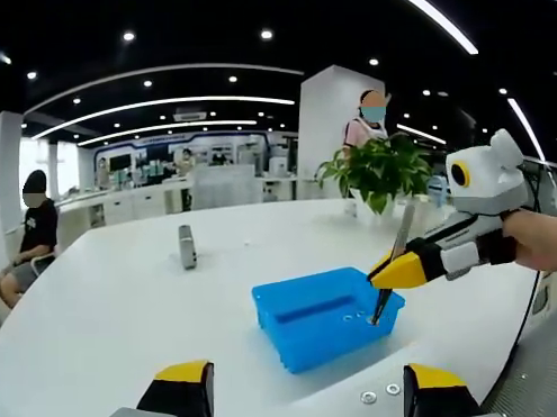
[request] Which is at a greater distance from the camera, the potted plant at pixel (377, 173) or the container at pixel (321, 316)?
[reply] The potted plant
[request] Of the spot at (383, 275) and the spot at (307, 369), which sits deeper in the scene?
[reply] The spot at (307, 369)
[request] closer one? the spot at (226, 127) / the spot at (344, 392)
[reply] The spot at (344, 392)
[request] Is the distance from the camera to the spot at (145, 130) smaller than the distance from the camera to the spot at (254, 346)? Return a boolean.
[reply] False
